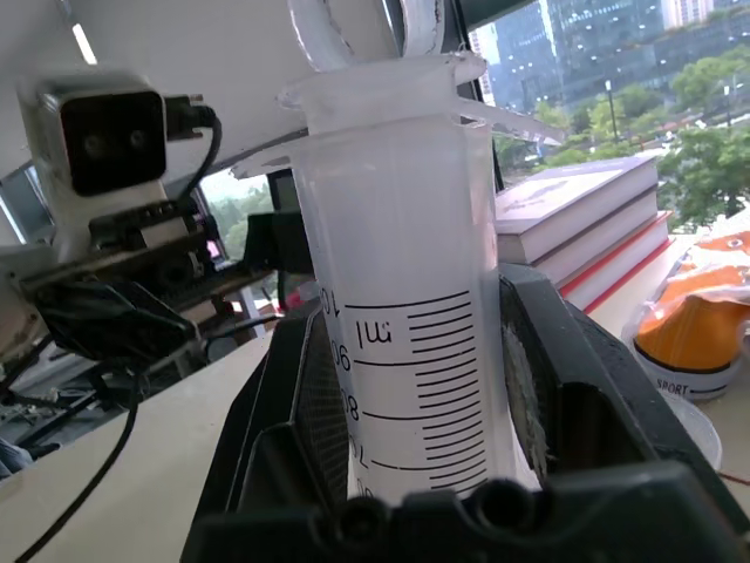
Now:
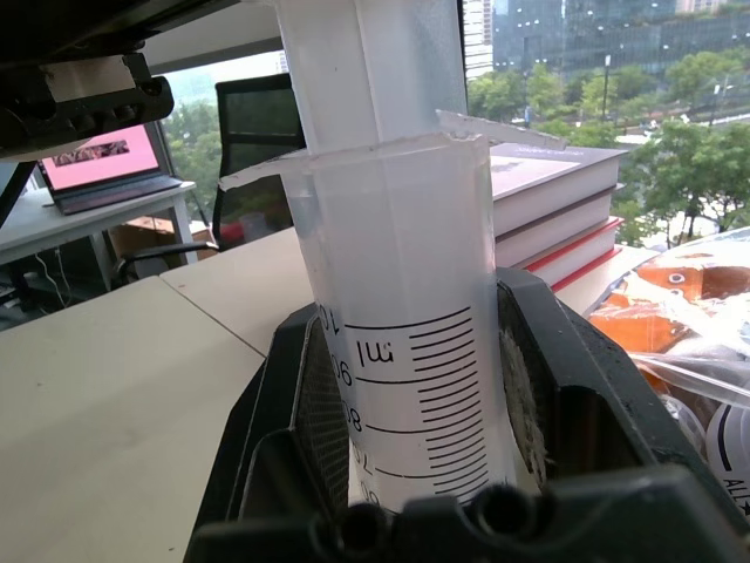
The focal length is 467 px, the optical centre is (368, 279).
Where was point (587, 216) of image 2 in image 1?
[637, 215]
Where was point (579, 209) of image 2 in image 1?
[626, 211]
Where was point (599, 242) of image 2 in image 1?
[653, 235]
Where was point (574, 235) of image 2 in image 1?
[627, 234]
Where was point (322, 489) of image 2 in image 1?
on the gripper
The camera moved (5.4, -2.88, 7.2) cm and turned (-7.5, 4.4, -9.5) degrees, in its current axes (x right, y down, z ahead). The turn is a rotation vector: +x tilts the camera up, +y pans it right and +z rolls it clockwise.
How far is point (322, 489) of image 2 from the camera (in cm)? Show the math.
In image 1: it moves with the camera, so can't triangulate
Depth ≈ 6.7 cm
